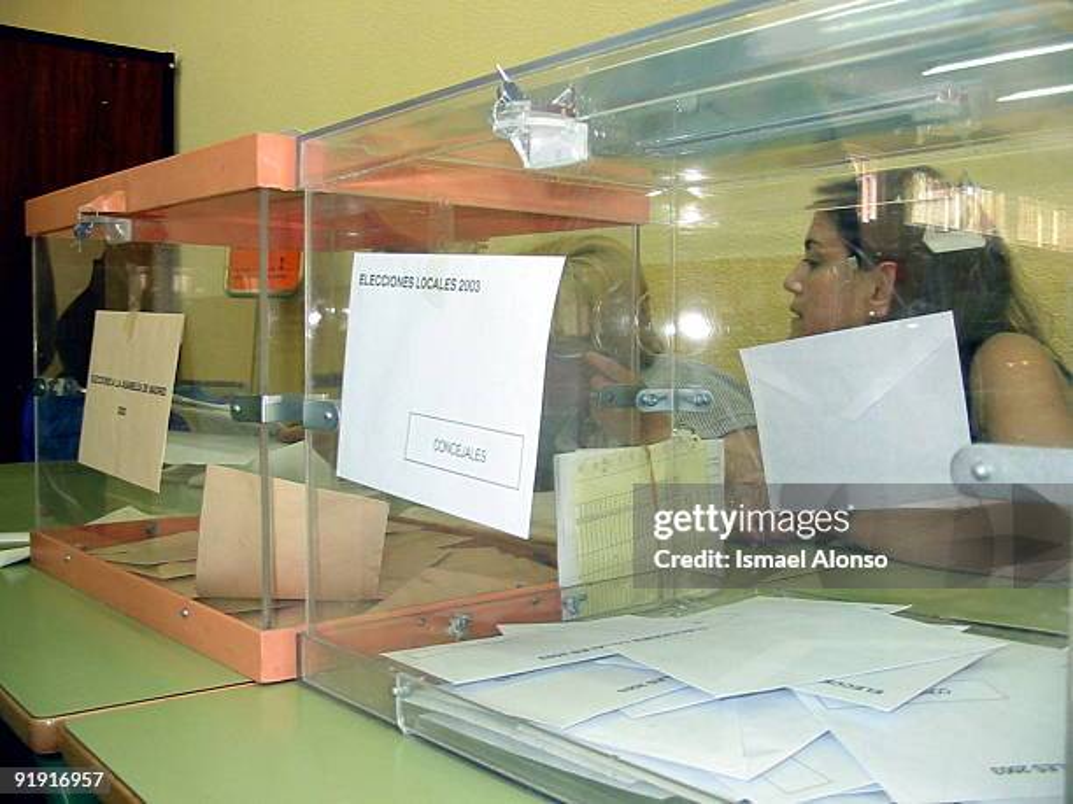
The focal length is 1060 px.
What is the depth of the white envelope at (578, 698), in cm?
53.6
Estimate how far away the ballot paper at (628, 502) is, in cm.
75.2
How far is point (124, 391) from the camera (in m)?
0.866
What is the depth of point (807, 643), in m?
0.573
